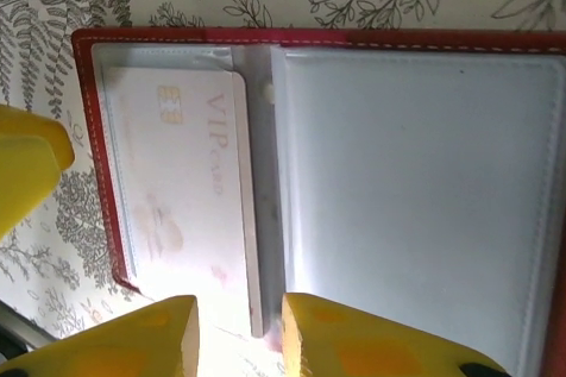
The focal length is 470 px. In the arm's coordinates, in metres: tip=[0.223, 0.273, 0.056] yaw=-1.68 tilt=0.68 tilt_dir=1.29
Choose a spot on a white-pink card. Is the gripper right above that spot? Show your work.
White-pink card: at (178, 164)
Where the gripper would land: (323, 242)
Offset right in the image ~ -0.049 m
Offset up in the image ~ 0.010 m
Image right, in the arm's axes = (cos(yaw), sin(yaw)) = (cos(-1.68), sin(-1.68)) = (-0.109, -0.994)
Image up, in the arm's axes = (-sin(yaw), cos(yaw)) = (0.994, -0.109)
Move = offset right * image right + offset up * image up = -0.049 * (-0.109, -0.994) + 0.010 * (0.994, -0.109) = (0.015, 0.048) m
New position = tip + move = (0.223, 0.273) + (0.015, 0.048) = (0.238, 0.321) m
Distance to move = sqrt(0.015**2 + 0.048**2) = 0.050 m
Lined up (within 0.02 m)? 0.050 >= 0.02, so no
